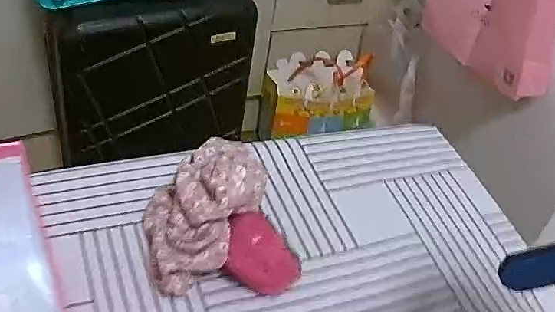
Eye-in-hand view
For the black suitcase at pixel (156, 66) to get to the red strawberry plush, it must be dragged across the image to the right.
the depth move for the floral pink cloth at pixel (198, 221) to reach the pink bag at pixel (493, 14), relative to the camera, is farther
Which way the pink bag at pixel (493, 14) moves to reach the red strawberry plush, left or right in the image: left.
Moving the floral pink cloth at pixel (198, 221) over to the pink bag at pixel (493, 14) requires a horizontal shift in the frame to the right.
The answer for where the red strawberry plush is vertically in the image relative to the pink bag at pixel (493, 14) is down.
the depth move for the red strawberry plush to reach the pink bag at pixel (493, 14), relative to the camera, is farther
